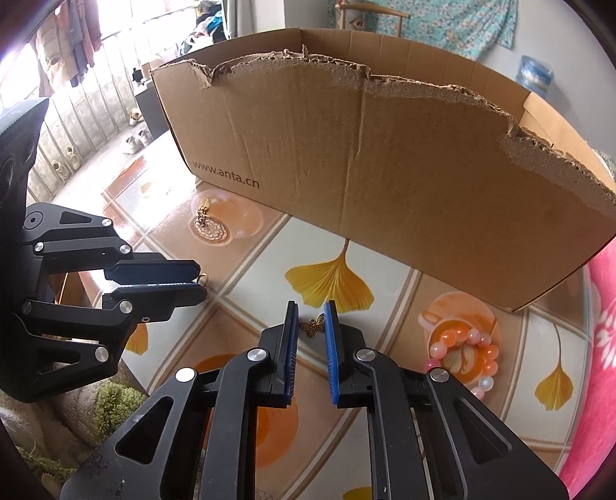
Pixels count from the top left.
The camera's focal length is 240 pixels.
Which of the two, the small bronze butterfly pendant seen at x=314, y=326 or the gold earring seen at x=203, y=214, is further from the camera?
gold earring
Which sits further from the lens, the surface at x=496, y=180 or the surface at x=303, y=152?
surface at x=303, y=152
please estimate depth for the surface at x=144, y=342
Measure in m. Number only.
0.124
